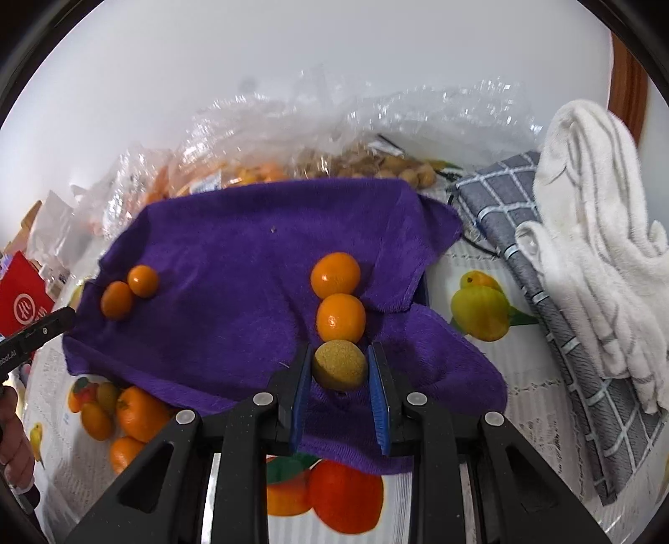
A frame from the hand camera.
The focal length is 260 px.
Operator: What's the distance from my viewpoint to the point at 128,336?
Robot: 7.0 in.
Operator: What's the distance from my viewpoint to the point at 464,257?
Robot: 8.1 in.
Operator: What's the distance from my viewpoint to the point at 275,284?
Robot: 7.7 in.
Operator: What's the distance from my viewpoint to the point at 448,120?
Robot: 7.3 in.
